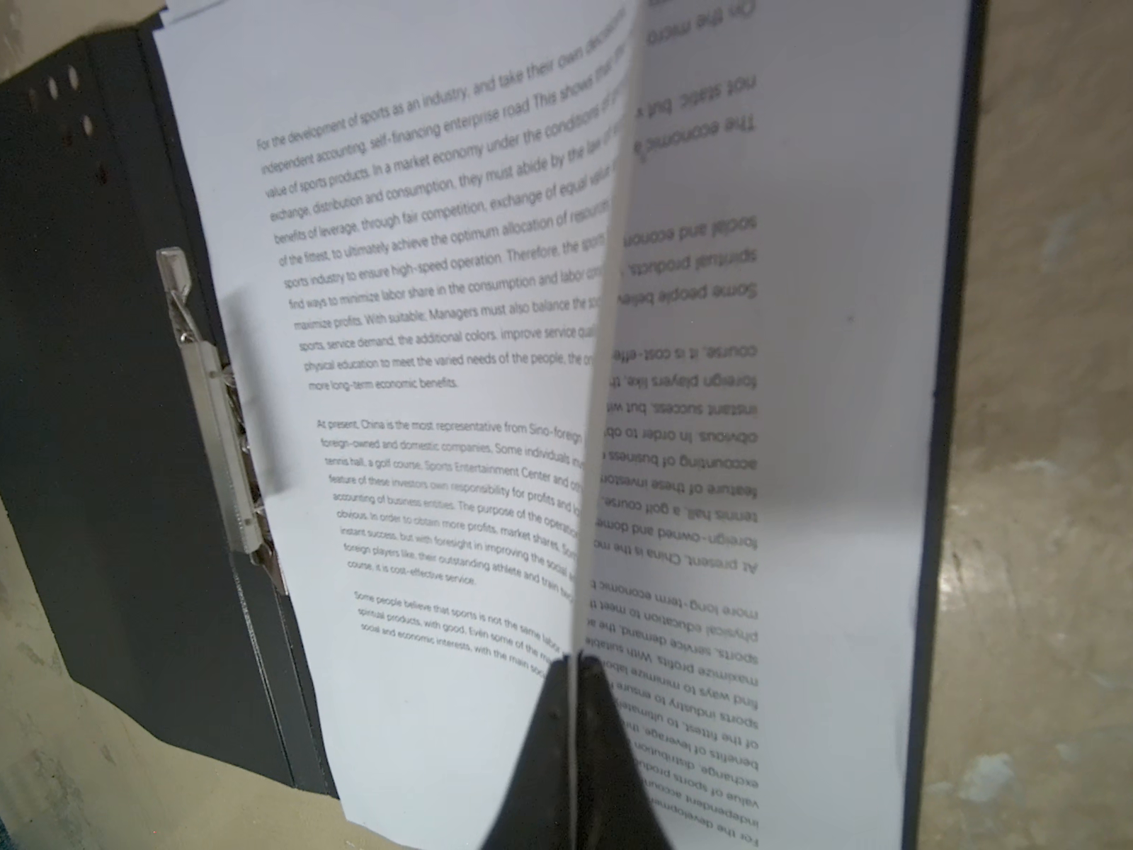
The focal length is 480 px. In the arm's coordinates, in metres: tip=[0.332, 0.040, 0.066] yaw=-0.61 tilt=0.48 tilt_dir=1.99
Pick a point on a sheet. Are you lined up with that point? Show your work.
Sheet: pixel (455, 294)
Going straight down, the gripper lands at: (639, 567)
Gap right in the image ≈ -0.055 m
Gap up in the image ≈ 0.071 m
Image right, in the arm's axes = (cos(yaw), sin(yaw)) = (cos(-0.61), sin(-0.61)) = (0.820, -0.573)
Image up, in the arm's axes = (-sin(yaw), cos(yaw)) = (0.573, 0.820)
Move = gap right × image right + gap up × image up = -0.055 × (0.820, -0.573) + 0.071 × (0.573, 0.820) = (-0.004, 0.090) m
New position = tip + move = (0.332, 0.040) + (-0.004, 0.090) = (0.328, 0.130) m
Distance to move = √((-0.004)² + 0.090²) = 0.090 m
Lined up (within 0.02 m)? 0.090 ≥ 0.02, so no
